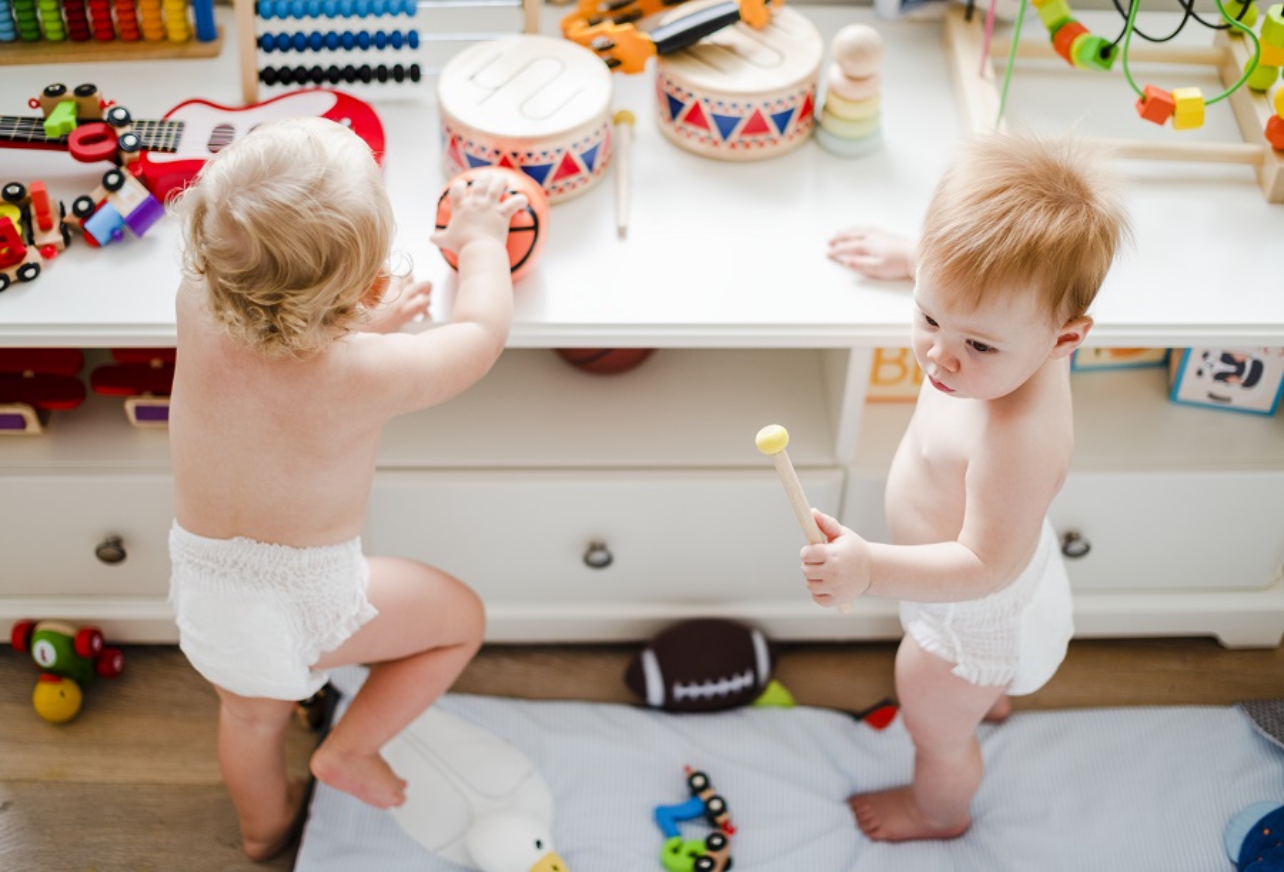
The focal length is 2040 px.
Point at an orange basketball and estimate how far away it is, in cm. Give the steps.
Location: (520, 223)
Edge pixels: (444, 189), (542, 236)
Apparent span = √((542 − 444)² + (236 − 189)²) = 109 px
True span ≈ 9.6 cm
Distance from the camera = focal length × true span / apparent span = 2040 × 9.6 / 109 = 179.7 cm
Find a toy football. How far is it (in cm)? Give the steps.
Location: (702, 667)
Edge pixels: (625, 678), (771, 655)
Apparent span = √((771 − 625)² + (678 − 655)²) = 148 px
True span ≈ 14.7 cm
Distance from the camera = focal length × true span / apparent span = 2040 × 14.7 / 148 = 202.6 cm
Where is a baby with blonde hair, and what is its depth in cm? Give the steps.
Location: (313, 455)
Edge pixels: (278, 849), (324, 124)
Apparent span = √((324 − 278)² + (849 − 124)²) = 726 px
True span ≈ 59.9 cm
Distance from the camera = focal length × true span / apparent span = 2040 × 59.9 / 726 = 168.3 cm
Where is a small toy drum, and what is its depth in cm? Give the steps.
Location: (528, 112)
Edge pixels: (438, 87), (609, 134)
Apparent span = √((609 − 438)² + (134 − 87)²) = 177 px
True span ≈ 16.4 cm
Distance from the camera = focal length × true span / apparent span = 2040 × 16.4 / 177 = 189.0 cm
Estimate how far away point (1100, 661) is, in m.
2.124
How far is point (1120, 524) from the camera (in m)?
2.004
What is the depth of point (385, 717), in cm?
183.4
